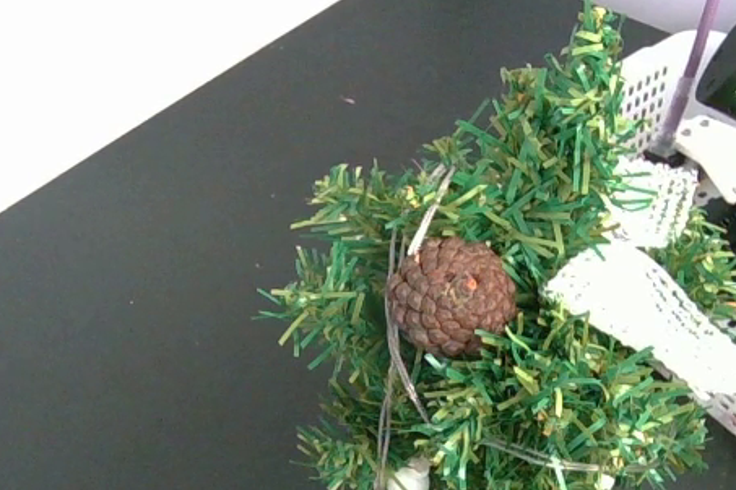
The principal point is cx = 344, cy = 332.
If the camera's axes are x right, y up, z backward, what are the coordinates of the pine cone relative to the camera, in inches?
[1.3, 0.5, -7.6]
